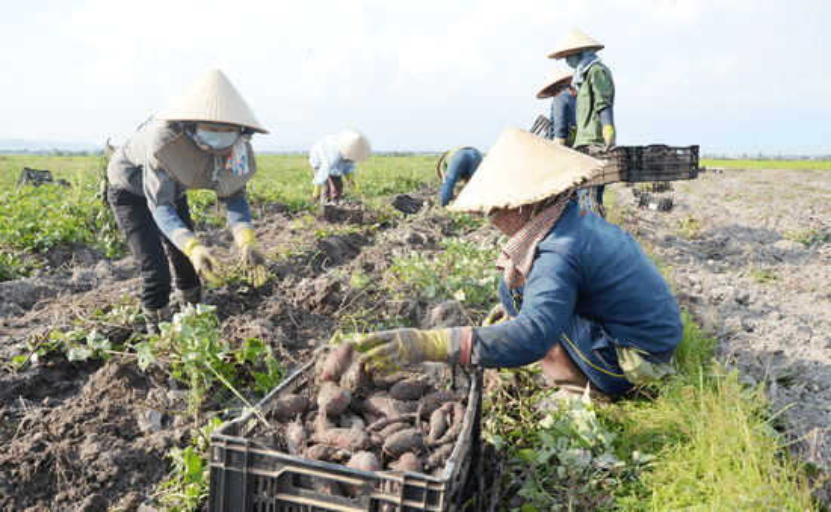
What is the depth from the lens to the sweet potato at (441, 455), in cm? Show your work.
Edges: (452, 442), (428, 471)
True size across the line of sight ≈ 11.6 cm
Apparent size = √((452 - 428)² + (471 - 442)²) = 38 px
Focal length ≈ 500 px
Depth = focal length · true size / apparent size = 500 · 11.6 / 38 = 152.6 cm
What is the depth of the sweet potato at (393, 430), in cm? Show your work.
Edges: (379, 436), (408, 423)
True size across the line of sight ≈ 11.0 cm
Apparent size = √((408 - 379)² + (436 - 423)²) = 32 px
Depth = focal length · true size / apparent size = 500 · 11.0 / 32 = 171.9 cm
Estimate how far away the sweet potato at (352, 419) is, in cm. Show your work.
Edges: (339, 421), (365, 423)
True size across the line of sight ≈ 9.2 cm
Apparent size = √((365 - 339)² + (423 - 421)²) = 26 px
Depth = focal length · true size / apparent size = 500 · 9.2 / 26 = 176.9 cm
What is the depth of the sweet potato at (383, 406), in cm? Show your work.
Edges: (360, 407), (398, 408)
True size across the line of sight ≈ 14.2 cm
Apparent size = √((398 - 360)² + (408 - 407)²) = 38 px
Depth = focal length · true size / apparent size = 500 · 14.2 / 38 = 186.8 cm
